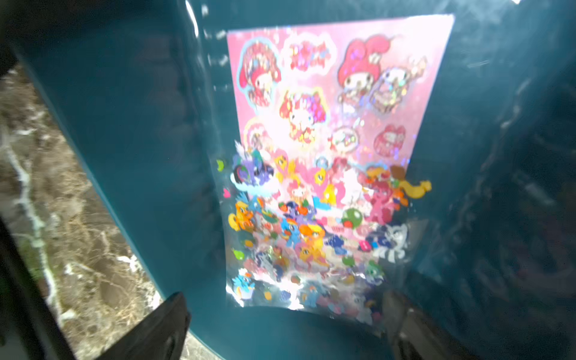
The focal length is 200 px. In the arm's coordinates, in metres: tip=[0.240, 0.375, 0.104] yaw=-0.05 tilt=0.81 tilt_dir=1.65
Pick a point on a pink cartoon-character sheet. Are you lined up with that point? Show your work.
Pink cartoon-character sheet: pixel (333, 85)
Where the gripper would land, going straight down: (298, 283)
Gap right in the picture ≈ 0.026 m
Gap up in the picture ≈ 0.095 m
Picture right, in the arm's axes = (cos(yaw), sin(yaw)) = (cos(-0.05), sin(-0.05)) = (0.999, -0.050)
Picture up, in the arm's axes = (-sin(yaw), cos(yaw)) = (0.050, 0.999)
Move = gap right × picture right + gap up × picture up = 0.026 × (0.999, -0.050) + 0.095 × (0.050, 0.999) = (0.031, 0.094) m
Goal = tip + move = (0.240, 0.375) + (0.031, 0.094) = (0.271, 0.469) m
Length of the move = √(0.031² + 0.094²) = 0.099 m
Lined up (within 0.02 m)? 0.099 ≥ 0.02, so no
